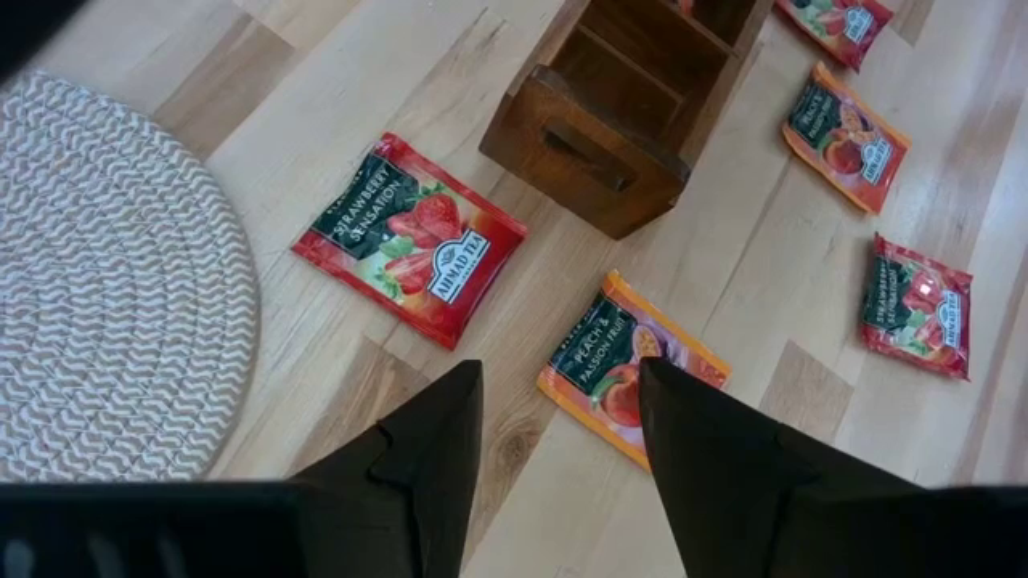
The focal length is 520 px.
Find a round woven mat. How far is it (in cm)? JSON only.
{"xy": [105, 289], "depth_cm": 18.0}
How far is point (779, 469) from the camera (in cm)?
6.2
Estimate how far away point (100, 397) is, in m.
0.174
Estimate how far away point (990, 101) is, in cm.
34.2
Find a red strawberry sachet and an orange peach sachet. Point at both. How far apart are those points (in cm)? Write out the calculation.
Red strawberry sachet: pixel (410, 240), depth ≈ 21.5 cm
Orange peach sachet: pixel (627, 368), depth ≈ 23.2 cm
Difference across the image ≈ 10.8 cm
Depth difference = 23.2 − 21.5 = 1.7 cm
Total distance = √(difference across the image² + depth difference²) = √(10.8² + 1.7²) = 10.9 cm
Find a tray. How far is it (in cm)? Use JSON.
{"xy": [587, 146], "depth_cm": 19.6}
